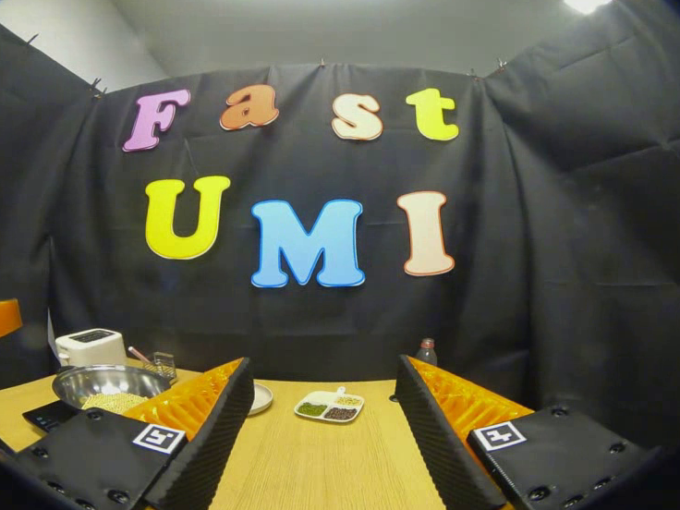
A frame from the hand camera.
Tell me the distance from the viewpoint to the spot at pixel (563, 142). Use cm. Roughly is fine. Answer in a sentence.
Relative to the camera, the spot at pixel (563, 142) sits at a depth of 65 centimeters.
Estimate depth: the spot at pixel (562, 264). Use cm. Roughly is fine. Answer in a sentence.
Measured from the camera, the spot at pixel (562, 264) is 67 centimeters away.
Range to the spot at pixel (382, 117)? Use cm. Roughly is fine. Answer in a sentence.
Measured from the camera, the spot at pixel (382, 117) is 98 centimeters away.
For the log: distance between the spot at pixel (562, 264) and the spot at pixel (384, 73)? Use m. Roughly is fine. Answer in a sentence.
As the crow flies, the spot at pixel (562, 264) to the spot at pixel (384, 73) is 1.05 meters.
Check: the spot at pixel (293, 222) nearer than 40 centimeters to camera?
No.
